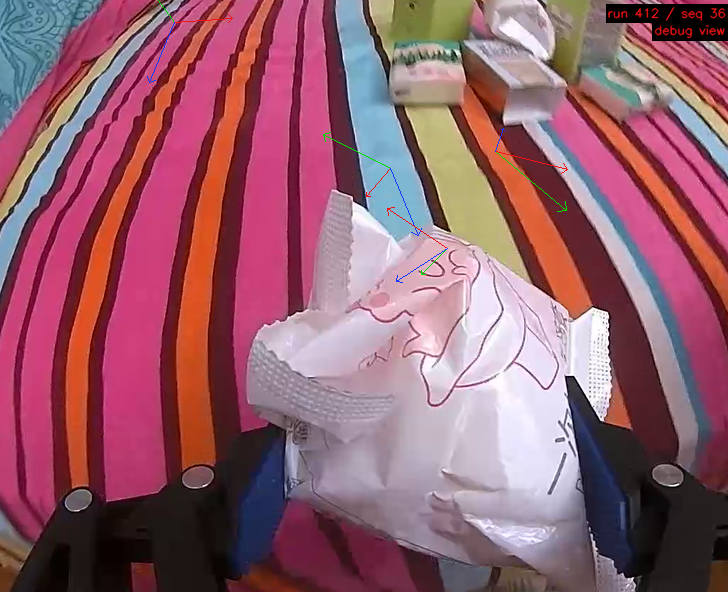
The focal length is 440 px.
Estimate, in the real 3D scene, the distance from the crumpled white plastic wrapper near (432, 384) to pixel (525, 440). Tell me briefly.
Estimated: 2.2 centimeters.
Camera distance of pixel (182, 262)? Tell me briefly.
Maybe 21.2 centimeters.
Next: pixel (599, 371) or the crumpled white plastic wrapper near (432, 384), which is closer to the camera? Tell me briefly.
The crumpled white plastic wrapper near (432, 384) is the nearer one.
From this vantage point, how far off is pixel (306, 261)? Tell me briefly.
About 20.6 centimeters from the camera.
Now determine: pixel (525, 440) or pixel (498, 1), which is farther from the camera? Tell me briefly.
I think pixel (498, 1).
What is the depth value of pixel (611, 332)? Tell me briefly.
Pixel (611, 332) sits about 17.4 centimeters away.
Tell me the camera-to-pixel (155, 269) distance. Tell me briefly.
Estimated at 21.1 centimeters.
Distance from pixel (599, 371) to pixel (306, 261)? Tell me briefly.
roughly 14.0 centimeters
